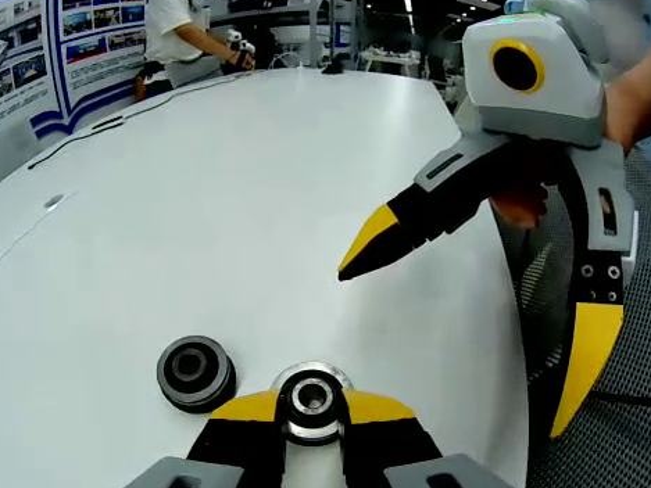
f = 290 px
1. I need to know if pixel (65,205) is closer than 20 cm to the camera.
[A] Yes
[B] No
B
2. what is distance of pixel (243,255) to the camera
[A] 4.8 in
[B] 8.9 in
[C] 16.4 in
B
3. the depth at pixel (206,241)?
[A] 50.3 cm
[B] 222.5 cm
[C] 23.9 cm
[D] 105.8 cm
C
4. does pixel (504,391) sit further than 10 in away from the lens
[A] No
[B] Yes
A
